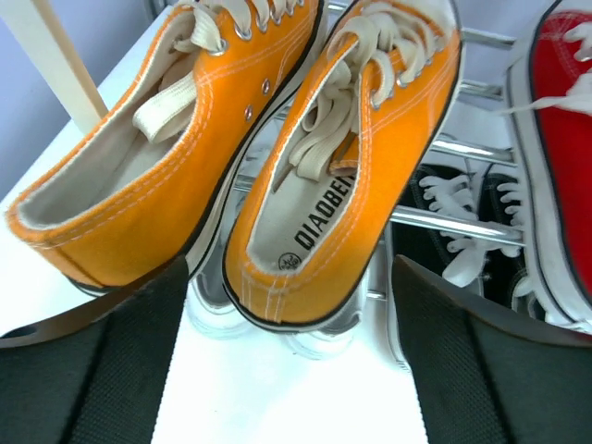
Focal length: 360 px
- Compute the norm of the vector from the surface at [561, 140] to the orange shoes located at [342, 176]. Reply in plain English. If something is missing from the image, reply 'absent'.
- The estimated distance from the orange shoes located at [342, 176] to the surface at [561, 140] is 12.7 cm.
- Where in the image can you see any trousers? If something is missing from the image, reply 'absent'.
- absent
